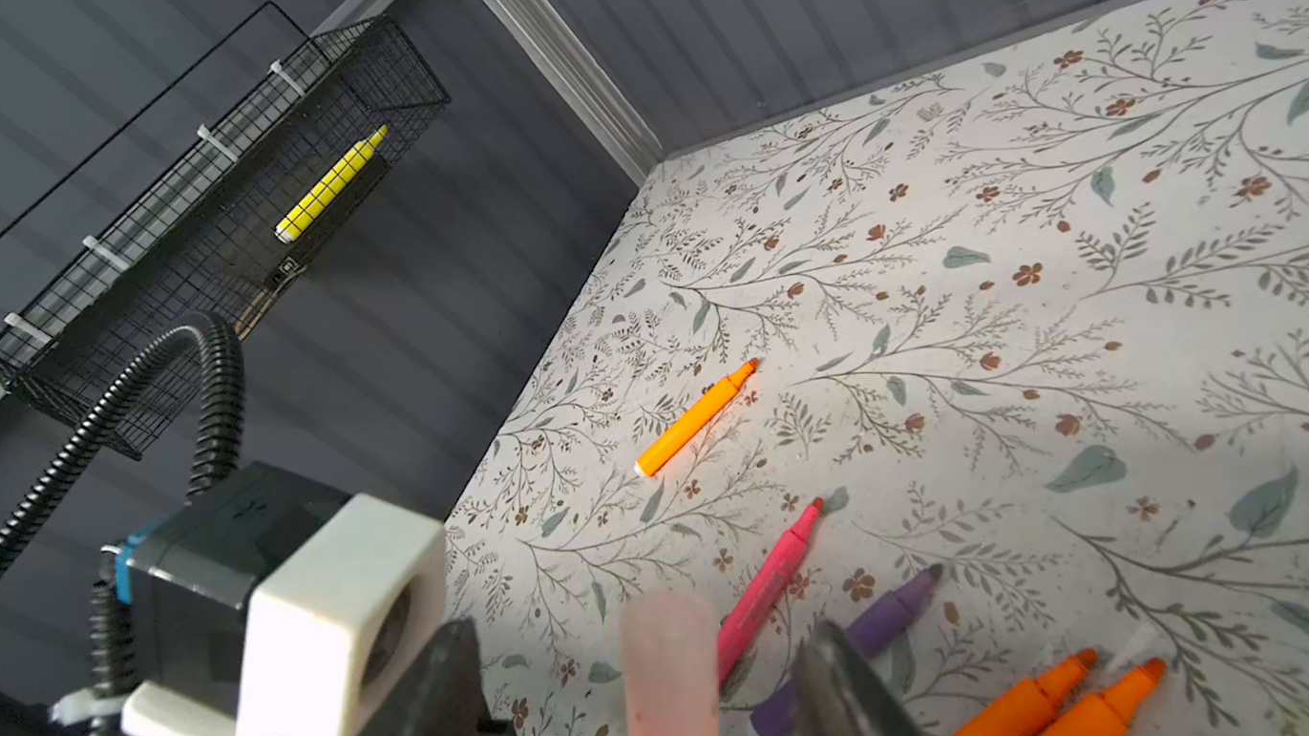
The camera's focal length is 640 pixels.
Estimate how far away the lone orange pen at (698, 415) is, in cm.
47.2
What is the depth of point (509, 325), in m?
0.780
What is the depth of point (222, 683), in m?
0.112
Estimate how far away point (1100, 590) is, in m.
0.270
